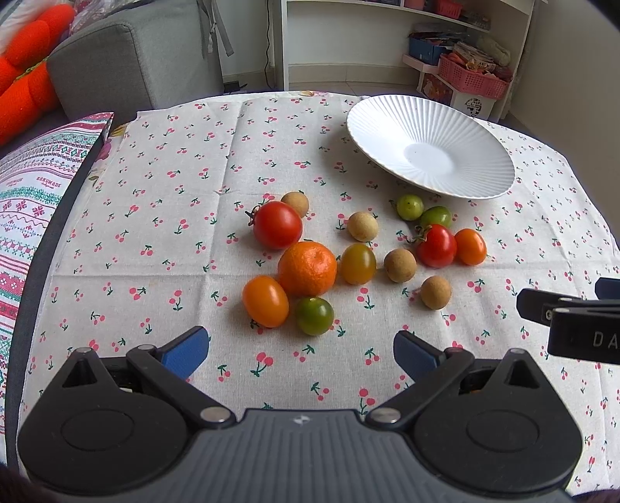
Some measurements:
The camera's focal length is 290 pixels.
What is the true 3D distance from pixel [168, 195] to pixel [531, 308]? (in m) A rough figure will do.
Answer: About 0.33 m.
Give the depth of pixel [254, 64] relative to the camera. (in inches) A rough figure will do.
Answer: 40 in or so.
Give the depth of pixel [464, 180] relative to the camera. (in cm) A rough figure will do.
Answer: About 28 cm from the camera.
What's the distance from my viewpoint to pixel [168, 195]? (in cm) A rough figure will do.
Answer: 28 cm.
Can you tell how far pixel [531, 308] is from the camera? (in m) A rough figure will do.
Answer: It's roughly 0.13 m from the lens.
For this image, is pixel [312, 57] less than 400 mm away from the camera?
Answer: No.
